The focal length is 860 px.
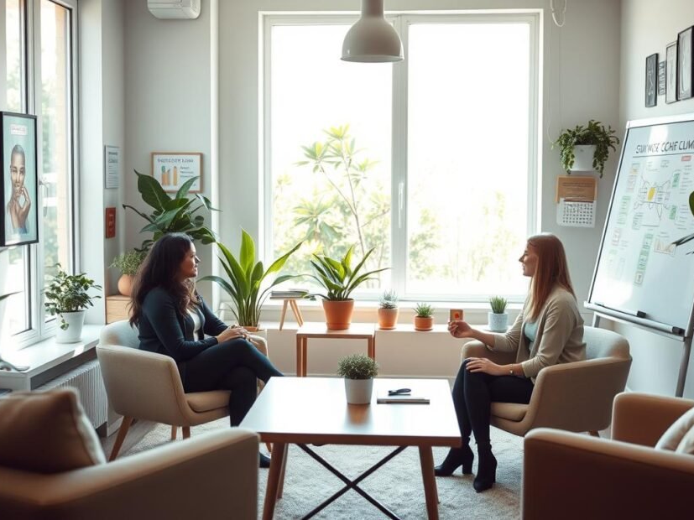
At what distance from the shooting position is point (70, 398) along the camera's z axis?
75.6 inches

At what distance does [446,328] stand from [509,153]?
1.30 metres

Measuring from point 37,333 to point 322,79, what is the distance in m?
2.58

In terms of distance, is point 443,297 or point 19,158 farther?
point 443,297

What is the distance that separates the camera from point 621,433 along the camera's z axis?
2870 mm

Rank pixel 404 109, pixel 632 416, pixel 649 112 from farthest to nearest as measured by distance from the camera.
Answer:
1. pixel 404 109
2. pixel 649 112
3. pixel 632 416

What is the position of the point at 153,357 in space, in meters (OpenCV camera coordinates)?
(-0.85, 0.43, 3.76)

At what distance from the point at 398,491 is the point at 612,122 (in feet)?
9.84

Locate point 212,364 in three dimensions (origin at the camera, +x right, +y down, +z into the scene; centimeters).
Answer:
(-63, 49, 401)

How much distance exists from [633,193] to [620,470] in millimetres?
2687

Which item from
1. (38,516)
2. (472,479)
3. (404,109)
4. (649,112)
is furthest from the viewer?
(404,109)

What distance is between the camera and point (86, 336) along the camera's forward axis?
15.7 feet

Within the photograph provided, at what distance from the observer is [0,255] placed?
415 cm

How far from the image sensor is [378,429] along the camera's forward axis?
3.11 meters

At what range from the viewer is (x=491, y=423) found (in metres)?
3.87

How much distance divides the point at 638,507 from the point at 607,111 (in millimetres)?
3892

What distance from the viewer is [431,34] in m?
5.84

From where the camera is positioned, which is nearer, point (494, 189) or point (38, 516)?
point (38, 516)

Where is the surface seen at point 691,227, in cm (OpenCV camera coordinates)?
(157, -15, 391)

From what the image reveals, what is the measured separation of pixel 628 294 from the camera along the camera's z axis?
438 centimetres

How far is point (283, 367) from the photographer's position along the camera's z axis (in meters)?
5.67

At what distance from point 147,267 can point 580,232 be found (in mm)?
2946

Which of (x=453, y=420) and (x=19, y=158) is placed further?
(x=19, y=158)
